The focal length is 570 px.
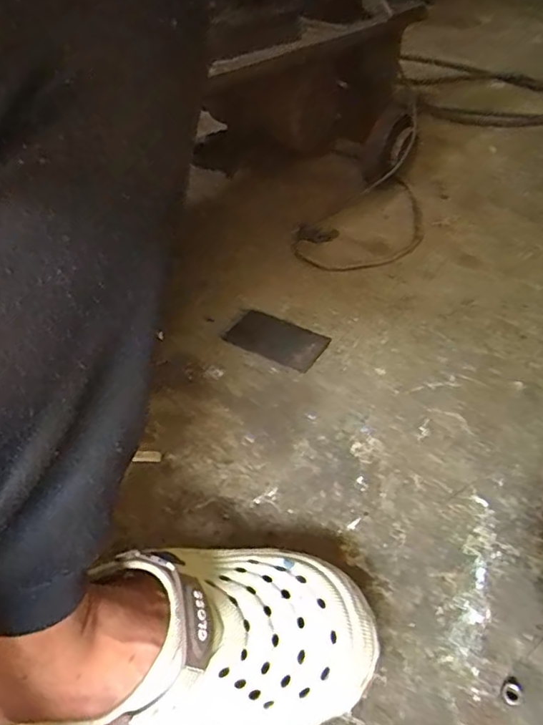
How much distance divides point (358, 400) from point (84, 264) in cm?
44.4

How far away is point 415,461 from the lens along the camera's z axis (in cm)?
55.4

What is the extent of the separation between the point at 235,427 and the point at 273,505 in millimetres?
102

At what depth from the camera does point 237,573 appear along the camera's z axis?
414mm

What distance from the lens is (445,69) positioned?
154.6cm

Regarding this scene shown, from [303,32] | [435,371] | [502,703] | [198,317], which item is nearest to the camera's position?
[502,703]

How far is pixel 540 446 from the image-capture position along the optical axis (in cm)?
57.1

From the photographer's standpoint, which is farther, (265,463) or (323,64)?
(323,64)

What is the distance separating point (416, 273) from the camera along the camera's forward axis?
797 mm

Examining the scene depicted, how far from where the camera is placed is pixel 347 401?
0.616 meters

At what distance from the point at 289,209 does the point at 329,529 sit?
24.33 inches

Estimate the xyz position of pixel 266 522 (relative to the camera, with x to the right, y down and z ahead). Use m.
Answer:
(-0.004, 0.141, 0.510)

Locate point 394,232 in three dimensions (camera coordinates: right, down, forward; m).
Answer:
(0.196, -0.207, 0.895)

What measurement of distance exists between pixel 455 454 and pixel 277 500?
7.22 inches

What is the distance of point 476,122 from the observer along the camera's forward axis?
1.188 meters

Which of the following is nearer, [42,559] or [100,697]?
[42,559]

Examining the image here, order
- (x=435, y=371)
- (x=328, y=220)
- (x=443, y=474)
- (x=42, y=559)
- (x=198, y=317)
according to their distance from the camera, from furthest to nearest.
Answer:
1. (x=328, y=220)
2. (x=198, y=317)
3. (x=435, y=371)
4. (x=443, y=474)
5. (x=42, y=559)

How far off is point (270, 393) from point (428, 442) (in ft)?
0.577

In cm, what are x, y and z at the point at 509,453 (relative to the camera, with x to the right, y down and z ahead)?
(23.5, 8.9, 56.2)

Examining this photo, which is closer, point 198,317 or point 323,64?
point 198,317

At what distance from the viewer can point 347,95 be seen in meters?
0.916

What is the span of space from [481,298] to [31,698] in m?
0.648

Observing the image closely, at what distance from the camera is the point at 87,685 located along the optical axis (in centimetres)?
32.9
